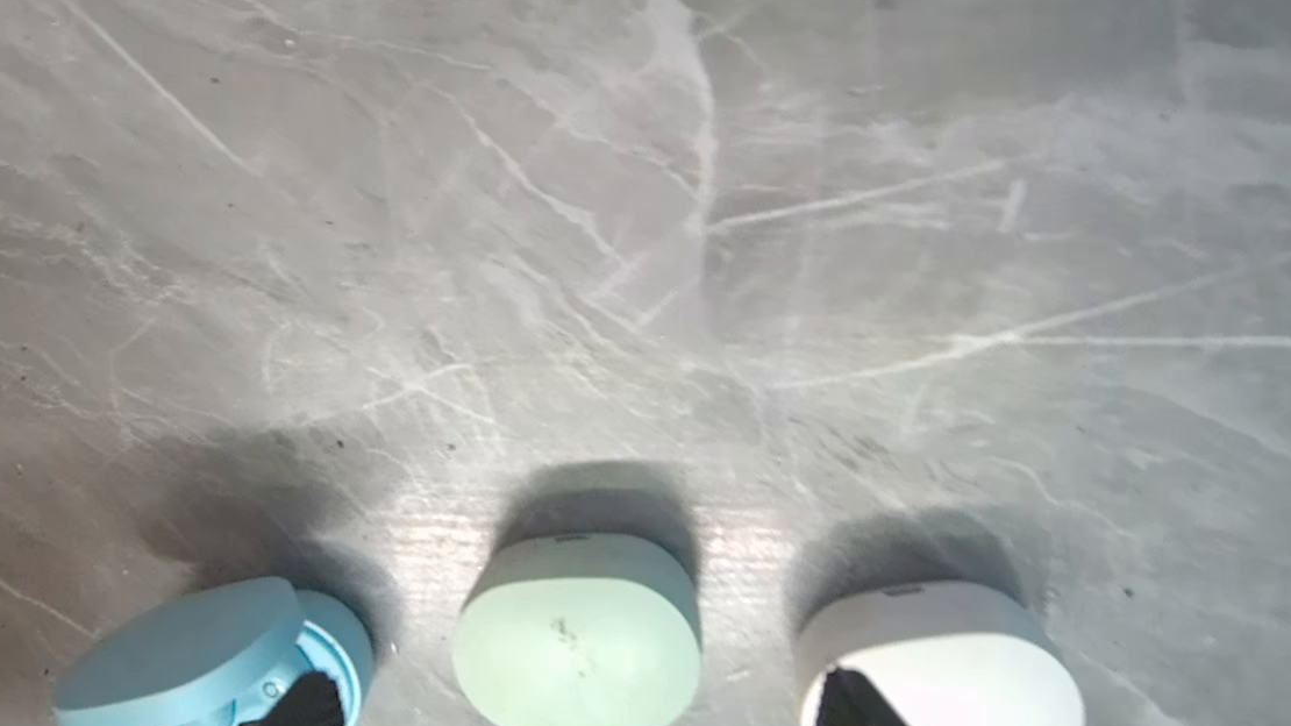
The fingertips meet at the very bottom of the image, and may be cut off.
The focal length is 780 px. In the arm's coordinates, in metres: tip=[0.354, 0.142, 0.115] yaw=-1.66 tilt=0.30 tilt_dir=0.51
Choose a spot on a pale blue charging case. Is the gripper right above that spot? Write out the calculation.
Pale blue charging case: at (190, 671)
Going straight down, the gripper lands at: (642, 390)
Gap right in the image: about -0.093 m
Gap up in the image: about -0.048 m
Image right, in the arm's axes = (cos(yaw), sin(yaw)) = (cos(-1.66), sin(-1.66)) = (-0.089, -0.996)
Image up, in the arm's axes = (-sin(yaw), cos(yaw)) = (0.996, -0.089)
Move = gap right * image right + gap up * image up = -0.093 * (-0.089, -0.996) + (-0.048) * (0.996, -0.089) = (-0.040, 0.097) m
Goal = tip + move = (0.354, 0.142) + (-0.040, 0.097) = (0.314, 0.239) m
Distance to move = sqrt((-0.040)^2 + 0.097^2) = 0.105 m
Lined up (within 0.02 m)? 0.105 >= 0.02, so no
